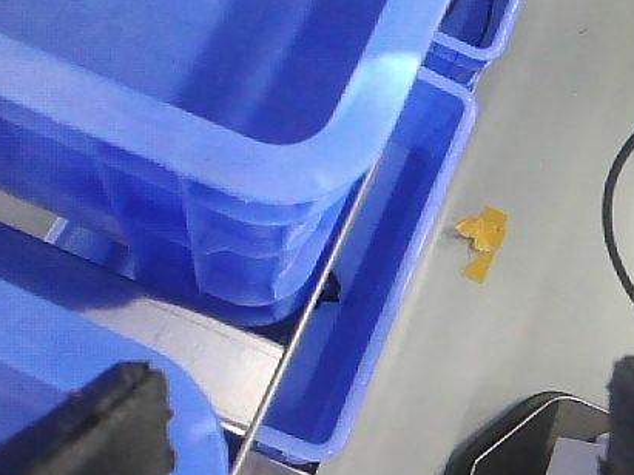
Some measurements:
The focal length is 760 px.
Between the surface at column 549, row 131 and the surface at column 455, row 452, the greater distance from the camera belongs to the surface at column 549, row 131.
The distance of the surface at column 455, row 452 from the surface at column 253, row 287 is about 910 mm.
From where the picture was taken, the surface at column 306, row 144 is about 199 mm away.
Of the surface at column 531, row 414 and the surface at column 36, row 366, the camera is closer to the surface at column 36, row 366.
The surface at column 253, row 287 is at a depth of 309 mm.
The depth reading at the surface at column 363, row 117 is 201 mm.
